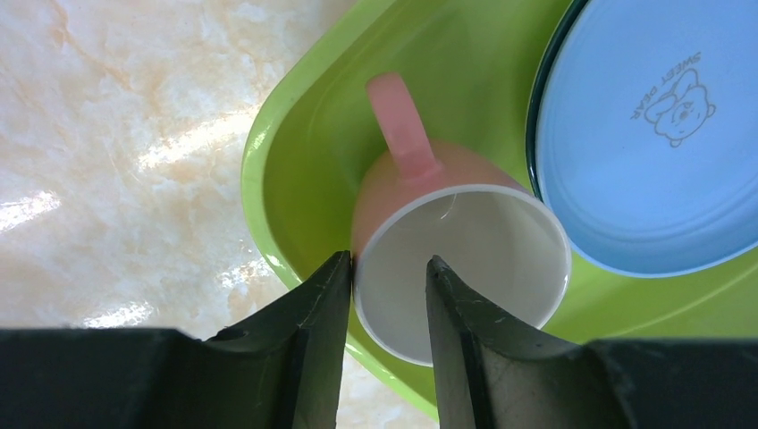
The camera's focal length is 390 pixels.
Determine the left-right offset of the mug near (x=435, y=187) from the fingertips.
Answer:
My estimate is 1.6 cm right.
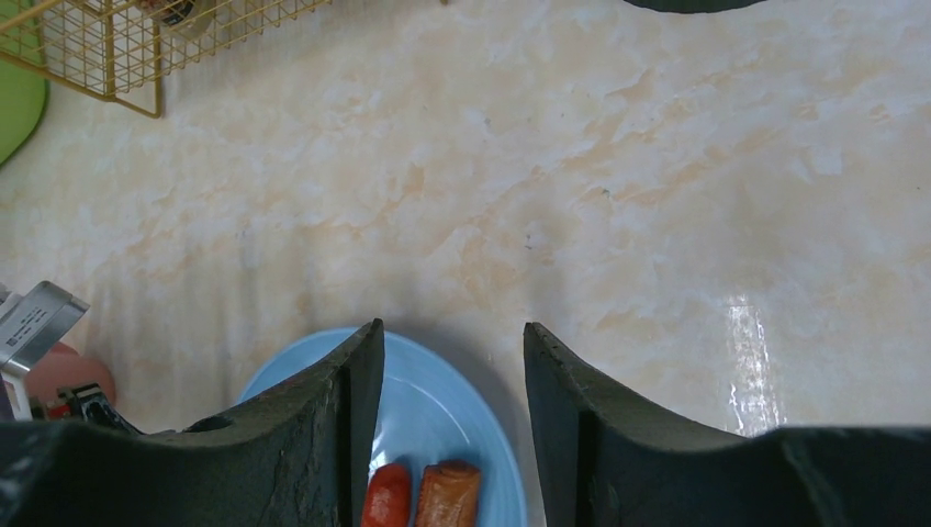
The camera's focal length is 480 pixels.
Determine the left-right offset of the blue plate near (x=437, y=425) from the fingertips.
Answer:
My estimate is 1.2 cm left.
